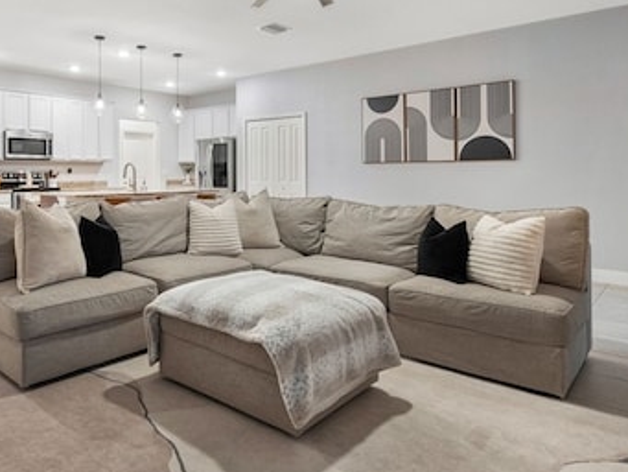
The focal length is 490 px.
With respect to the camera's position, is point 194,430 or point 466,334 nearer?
point 194,430

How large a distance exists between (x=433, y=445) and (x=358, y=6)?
3.94m

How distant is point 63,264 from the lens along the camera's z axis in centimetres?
268

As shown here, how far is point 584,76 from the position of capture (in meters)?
5.54

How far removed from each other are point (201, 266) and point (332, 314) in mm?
1353

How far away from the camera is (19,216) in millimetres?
2585

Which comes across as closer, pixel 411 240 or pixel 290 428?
pixel 290 428

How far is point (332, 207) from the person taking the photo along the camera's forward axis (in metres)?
4.24

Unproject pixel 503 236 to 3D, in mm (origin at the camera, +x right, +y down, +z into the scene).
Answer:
(1015, -18, 3101)

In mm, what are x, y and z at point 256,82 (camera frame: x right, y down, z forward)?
(-968, -2547, 7931)

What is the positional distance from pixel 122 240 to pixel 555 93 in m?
4.73

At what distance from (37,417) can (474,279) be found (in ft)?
8.07

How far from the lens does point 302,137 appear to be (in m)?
7.50

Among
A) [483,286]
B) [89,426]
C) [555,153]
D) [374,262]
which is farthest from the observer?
[555,153]

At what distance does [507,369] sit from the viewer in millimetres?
2912

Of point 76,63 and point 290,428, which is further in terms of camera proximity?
point 76,63

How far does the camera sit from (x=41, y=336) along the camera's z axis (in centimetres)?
237

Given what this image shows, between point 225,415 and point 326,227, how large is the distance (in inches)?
82.2

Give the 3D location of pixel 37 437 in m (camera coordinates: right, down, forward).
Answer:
(-1.17, 0.85, 1.99)

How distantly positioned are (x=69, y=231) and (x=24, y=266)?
0.36 meters

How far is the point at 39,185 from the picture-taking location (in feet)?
23.2

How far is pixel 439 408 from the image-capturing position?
260 centimetres

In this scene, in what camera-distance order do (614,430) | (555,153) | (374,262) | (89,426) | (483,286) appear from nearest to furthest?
(89,426) < (614,430) < (483,286) < (374,262) < (555,153)
